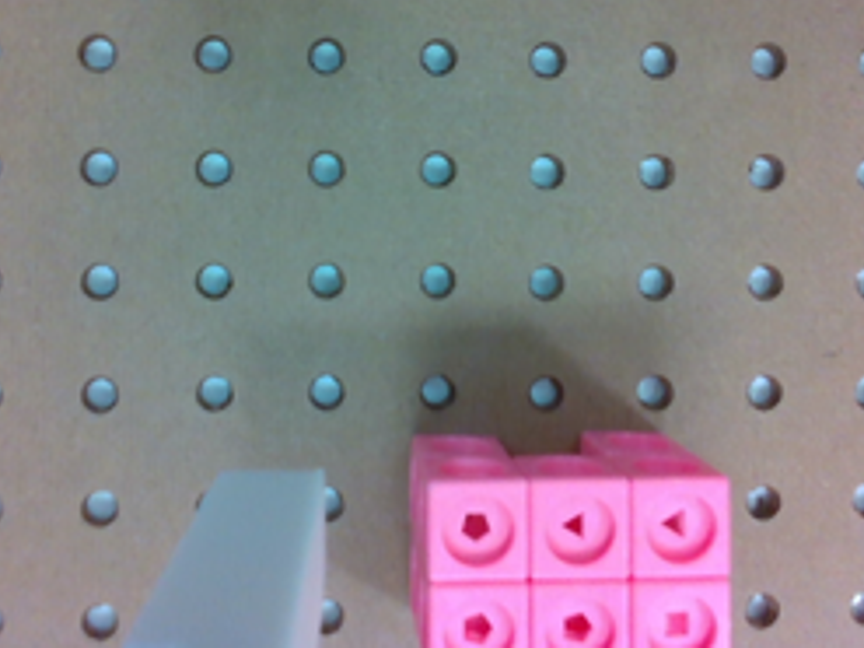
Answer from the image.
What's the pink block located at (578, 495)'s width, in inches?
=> ~0.7 in.
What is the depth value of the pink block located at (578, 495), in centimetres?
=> ~19.5 cm.
